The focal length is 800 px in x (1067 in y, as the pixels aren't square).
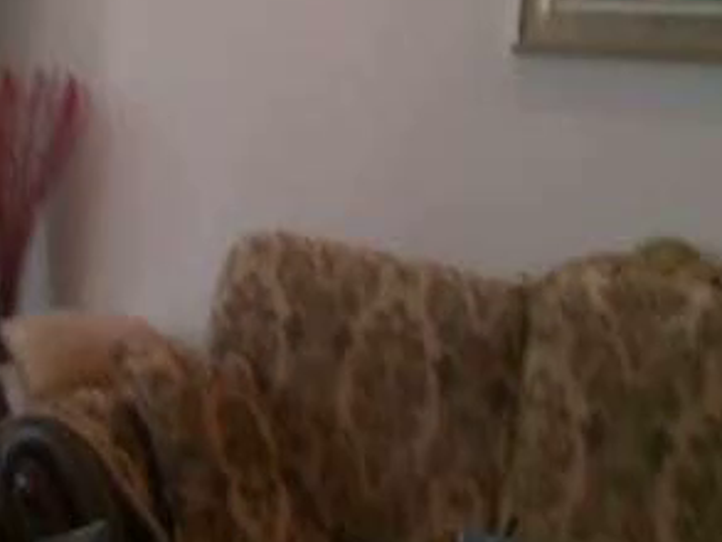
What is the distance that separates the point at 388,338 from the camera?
187.1cm

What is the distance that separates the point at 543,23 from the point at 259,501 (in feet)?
3.727

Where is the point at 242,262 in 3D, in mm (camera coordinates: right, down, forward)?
(-303, -18, 2010)

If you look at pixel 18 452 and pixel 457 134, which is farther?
pixel 457 134

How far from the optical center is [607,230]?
2043 mm

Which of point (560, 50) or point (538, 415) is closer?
point (538, 415)

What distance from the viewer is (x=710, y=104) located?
1985 mm

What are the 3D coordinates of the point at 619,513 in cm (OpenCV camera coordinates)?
(50.3, 36.1, 168.2)

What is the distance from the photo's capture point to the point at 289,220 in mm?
2280

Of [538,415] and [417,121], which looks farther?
[417,121]

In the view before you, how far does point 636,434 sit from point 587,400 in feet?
0.342

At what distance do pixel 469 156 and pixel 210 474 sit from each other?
0.976 meters

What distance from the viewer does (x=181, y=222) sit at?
7.856ft

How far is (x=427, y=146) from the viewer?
7.142ft

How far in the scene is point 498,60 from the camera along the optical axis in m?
2.128

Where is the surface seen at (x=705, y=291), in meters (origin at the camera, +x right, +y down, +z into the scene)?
(0.690, 0.032, 1.758)

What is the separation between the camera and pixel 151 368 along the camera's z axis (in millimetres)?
1591

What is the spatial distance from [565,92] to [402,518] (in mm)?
889

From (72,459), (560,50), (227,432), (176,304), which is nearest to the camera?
(72,459)

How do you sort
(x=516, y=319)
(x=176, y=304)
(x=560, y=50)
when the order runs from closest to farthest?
(x=516, y=319) < (x=560, y=50) < (x=176, y=304)

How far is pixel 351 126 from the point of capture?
7.356 feet

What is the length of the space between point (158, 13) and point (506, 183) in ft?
3.691

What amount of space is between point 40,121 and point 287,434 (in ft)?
4.070
